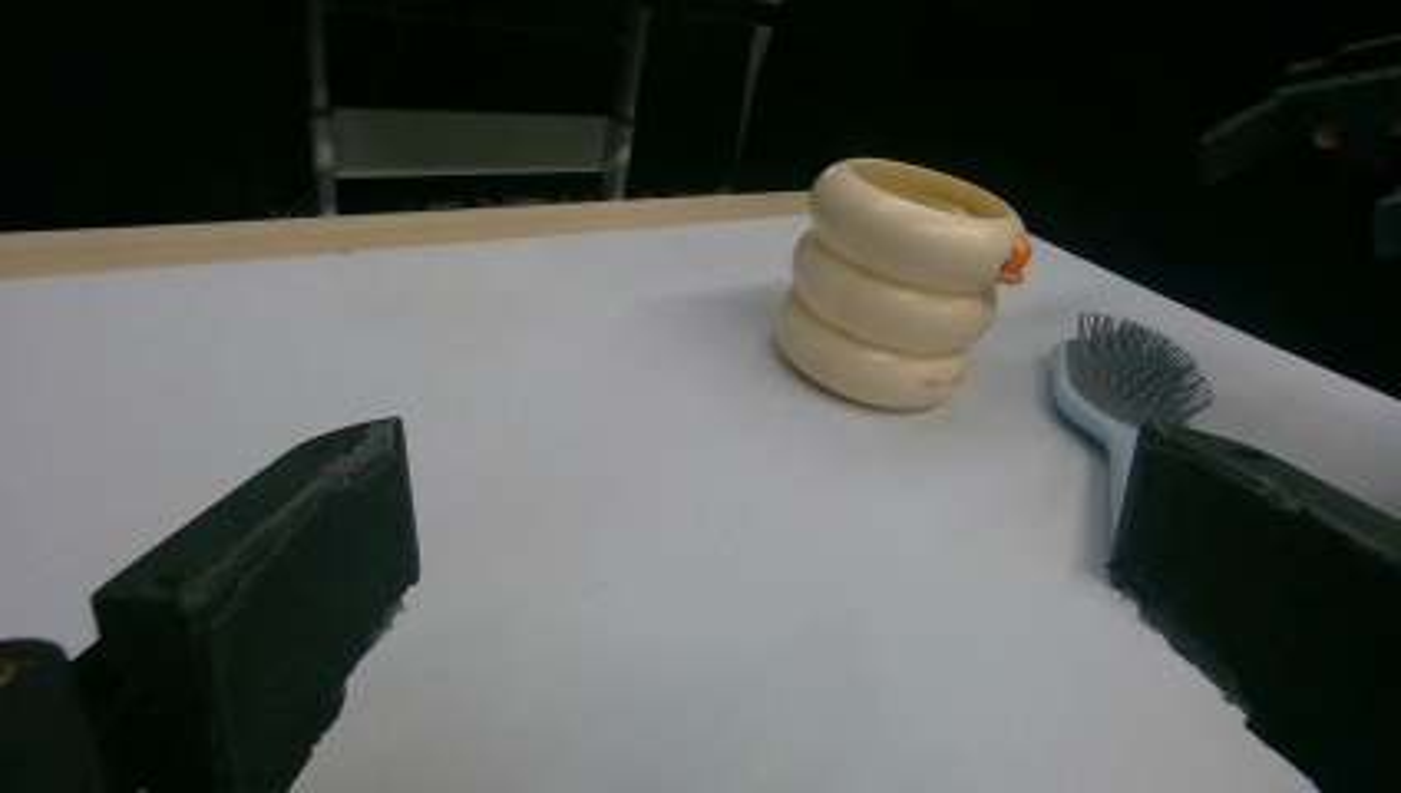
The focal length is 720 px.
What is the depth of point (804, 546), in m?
0.27
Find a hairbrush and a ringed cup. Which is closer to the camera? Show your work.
Hairbrush: pixel (1125, 388), depth ≈ 37.8 cm
Ringed cup: pixel (900, 285), depth ≈ 31.7 cm
Depths: 31.7 < 37.8
Closer: ringed cup
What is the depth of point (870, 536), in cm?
27.7
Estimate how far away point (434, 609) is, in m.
0.21
